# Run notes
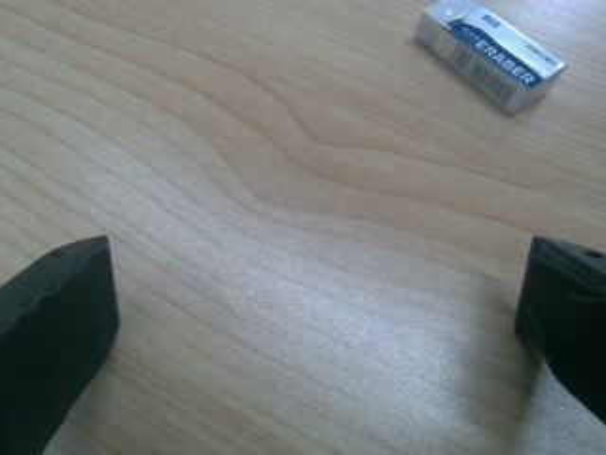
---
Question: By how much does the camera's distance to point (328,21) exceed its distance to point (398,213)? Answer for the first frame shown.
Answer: About 0.033 meters

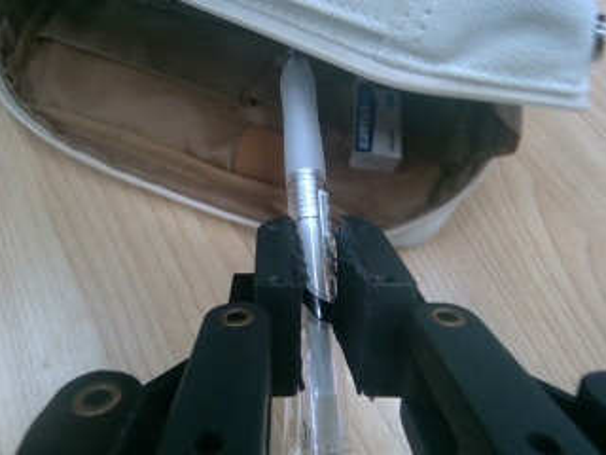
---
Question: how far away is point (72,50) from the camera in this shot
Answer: About 0.182 meters

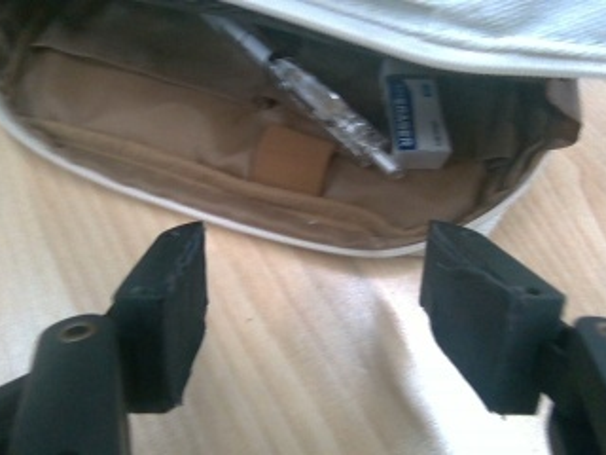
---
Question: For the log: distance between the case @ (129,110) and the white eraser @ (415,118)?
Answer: About 0.109 meters

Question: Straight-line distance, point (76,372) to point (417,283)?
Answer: About 0.107 meters

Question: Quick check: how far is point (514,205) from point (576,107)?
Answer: About 0.036 meters

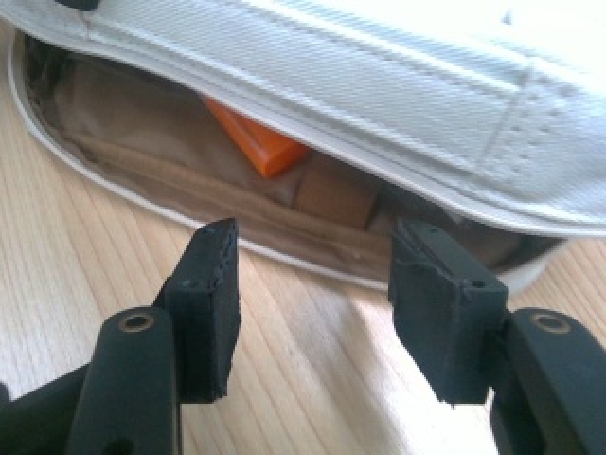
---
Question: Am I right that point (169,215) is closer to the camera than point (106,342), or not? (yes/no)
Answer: No

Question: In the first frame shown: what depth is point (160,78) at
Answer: About 0.128 meters

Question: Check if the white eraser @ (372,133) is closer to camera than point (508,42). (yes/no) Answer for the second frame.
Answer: No

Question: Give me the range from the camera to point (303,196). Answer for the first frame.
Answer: About 0.112 meters

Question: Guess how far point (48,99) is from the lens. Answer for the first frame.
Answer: About 0.123 meters

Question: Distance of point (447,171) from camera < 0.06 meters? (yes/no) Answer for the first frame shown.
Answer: No

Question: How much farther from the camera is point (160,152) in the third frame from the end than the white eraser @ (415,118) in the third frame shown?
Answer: 0.022 meters

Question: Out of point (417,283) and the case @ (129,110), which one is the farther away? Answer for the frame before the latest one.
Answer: The case @ (129,110)

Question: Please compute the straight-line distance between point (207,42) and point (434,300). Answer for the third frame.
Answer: About 0.139 meters

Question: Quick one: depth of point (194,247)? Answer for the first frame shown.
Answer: About 0.103 meters

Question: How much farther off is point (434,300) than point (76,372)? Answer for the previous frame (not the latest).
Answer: About 0.038 meters

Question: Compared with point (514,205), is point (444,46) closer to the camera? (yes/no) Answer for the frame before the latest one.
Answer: Yes

